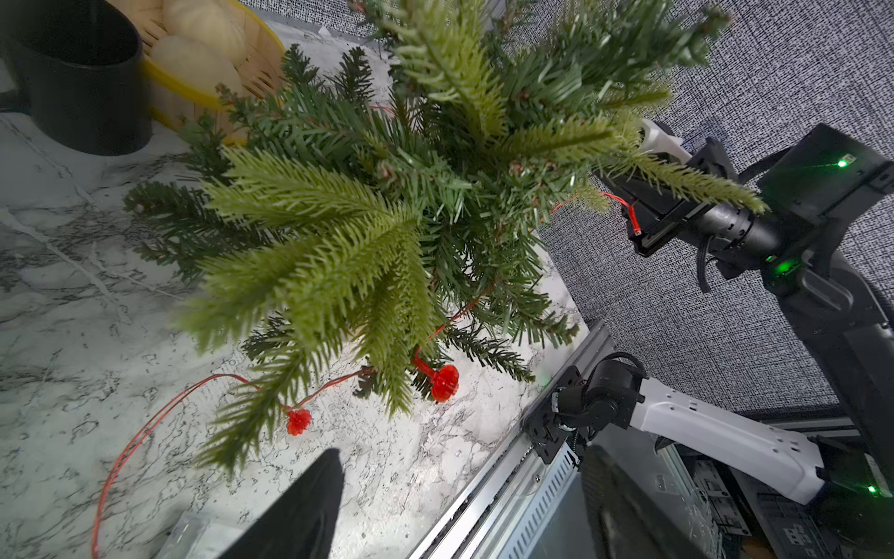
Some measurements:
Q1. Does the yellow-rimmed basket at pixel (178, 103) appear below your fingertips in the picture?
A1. no

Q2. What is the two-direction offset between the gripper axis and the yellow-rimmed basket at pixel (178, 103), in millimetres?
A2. 281 to the left; 99 up

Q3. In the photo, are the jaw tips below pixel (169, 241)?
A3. yes

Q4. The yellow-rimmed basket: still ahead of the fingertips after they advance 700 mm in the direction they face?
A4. no

